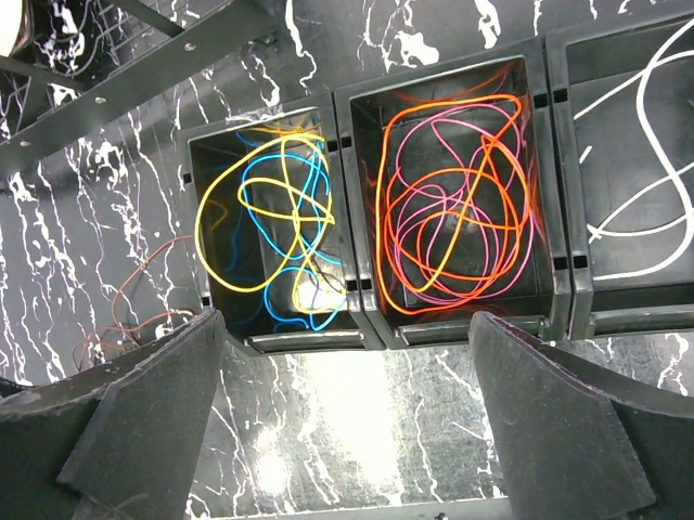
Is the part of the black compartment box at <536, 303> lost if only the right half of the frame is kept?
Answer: no
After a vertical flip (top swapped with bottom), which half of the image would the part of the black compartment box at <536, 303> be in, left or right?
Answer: right
